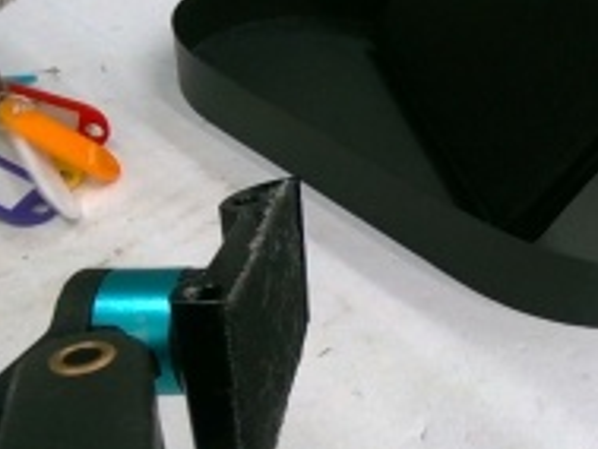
Input: Seen from the camera, which is farther off, the point at x=374, y=232 or the point at x=308, y=412?
1. the point at x=374, y=232 2. the point at x=308, y=412
Output: 1
Input: distance from camera to the point at x=555, y=301?
1. 72.1 centimeters 2. 22.6 centimeters 3. 40.4 centimeters 4. 128.7 centimeters
Output: 2
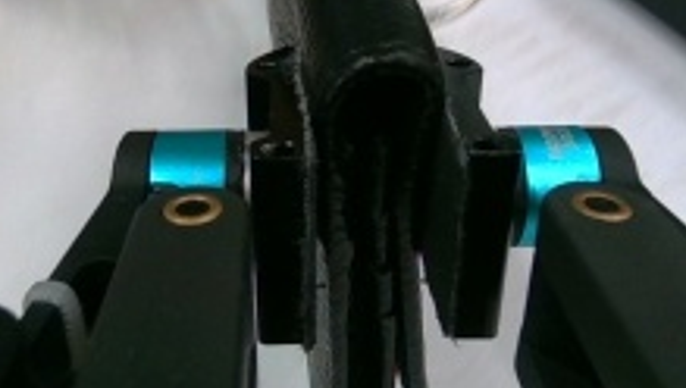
Input: Seen from the camera, which is farther off, the point at x=155, y=23 or the point at x=192, y=179?
1. the point at x=192, y=179 2. the point at x=155, y=23
Output: 2
Input: distance from camera to the wallet at x=361, y=142?
1. 4.7 centimeters 2. 9.3 centimeters
Output: 2
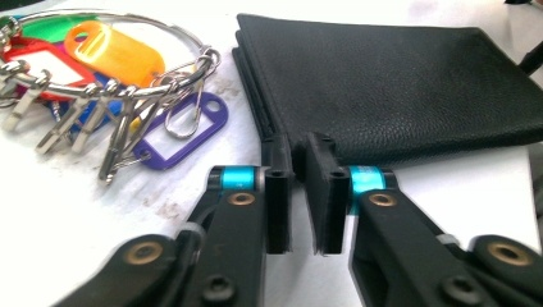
Input: Seen from the camera, which is farther off, the point at x=425, y=140 or the wallet at x=396, y=82?
1. the wallet at x=396, y=82 2. the point at x=425, y=140
Output: 1
Input: distance from camera to the point at x=54, y=88?
1. 5.1 centimeters 2. 2.8 centimeters 3. 17.3 centimeters 4. 9.4 centimeters
Output: 4
